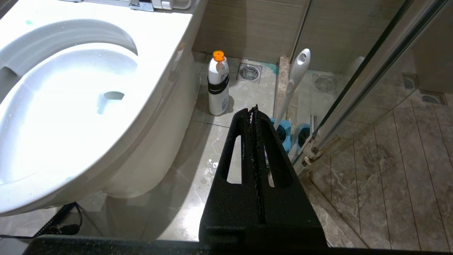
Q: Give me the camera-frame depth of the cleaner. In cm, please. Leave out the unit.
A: 71
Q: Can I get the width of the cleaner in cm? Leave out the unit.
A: 7
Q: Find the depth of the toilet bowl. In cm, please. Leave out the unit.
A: 56
